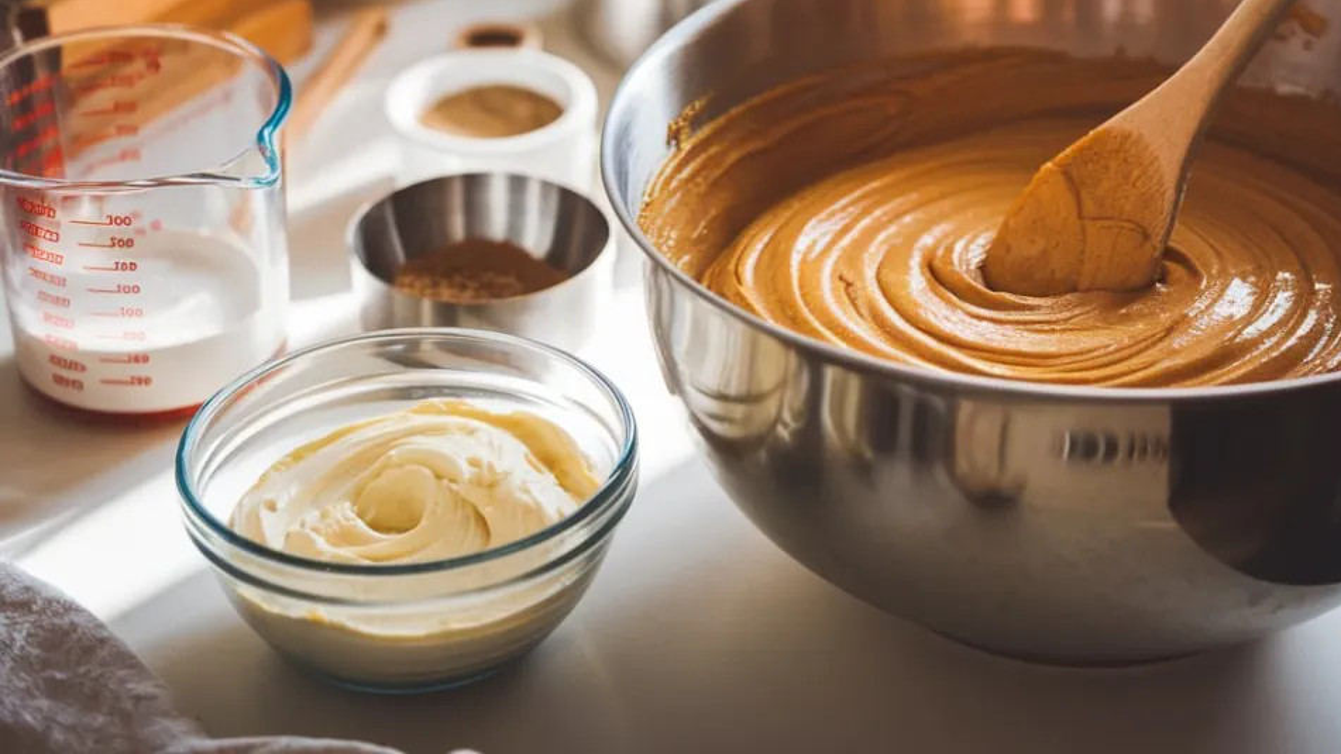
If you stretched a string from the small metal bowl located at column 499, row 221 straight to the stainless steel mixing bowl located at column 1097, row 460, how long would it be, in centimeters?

30.6 centimeters

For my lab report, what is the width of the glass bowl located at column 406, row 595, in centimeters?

13.1 centimeters

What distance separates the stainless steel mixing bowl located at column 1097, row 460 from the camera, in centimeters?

77.4 centimeters

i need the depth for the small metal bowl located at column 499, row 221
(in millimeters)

1009 millimeters

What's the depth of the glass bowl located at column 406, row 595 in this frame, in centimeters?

82.2 centimeters

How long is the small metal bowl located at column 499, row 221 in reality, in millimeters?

90 millimeters

